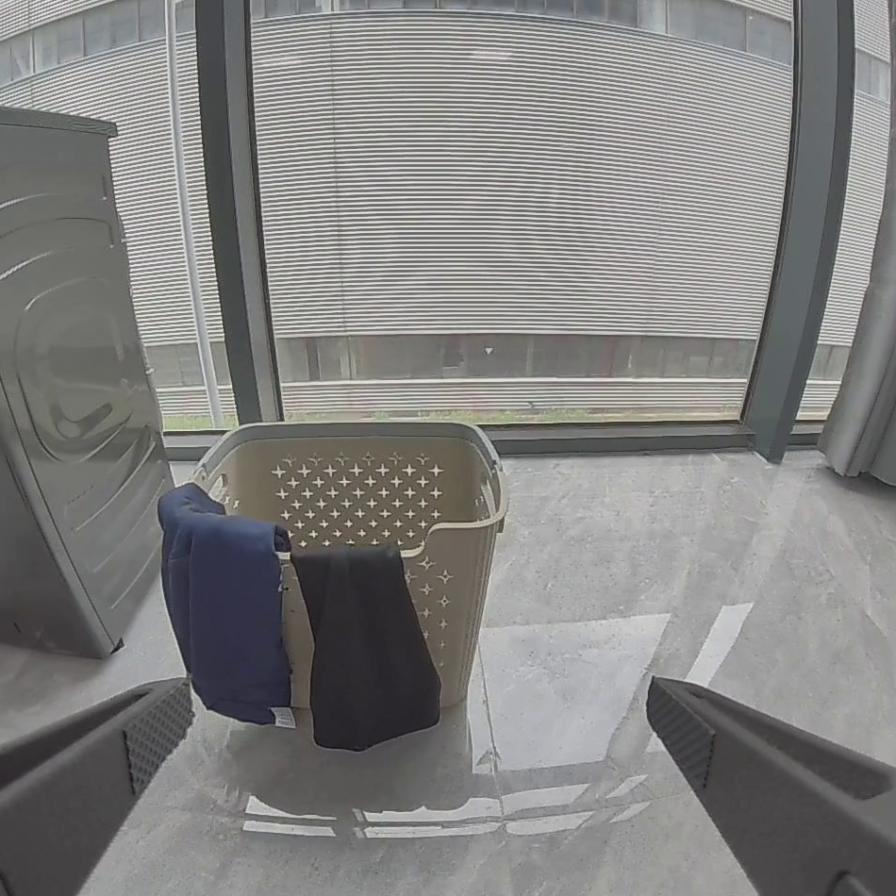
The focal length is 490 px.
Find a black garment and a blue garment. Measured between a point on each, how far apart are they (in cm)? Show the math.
Black garment: pixel (365, 636), depth ≈ 50.6 cm
Blue garment: pixel (235, 607), depth ≈ 48.9 cm
Difference in the image plane ≈ 14.2 cm
Depth difference = 50.6 − 48.9 = 1.7 cm
Total distance = √(difference in the image plane² + depth difference²) = √(14.2² + 1.7²) = 14.3 cm
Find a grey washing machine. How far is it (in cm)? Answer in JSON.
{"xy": [47, 335], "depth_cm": 58.6}
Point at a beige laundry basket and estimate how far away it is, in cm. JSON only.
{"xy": [473, 494], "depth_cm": 70.7}
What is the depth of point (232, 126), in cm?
91.5
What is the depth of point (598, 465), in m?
1.302
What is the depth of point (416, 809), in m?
0.529
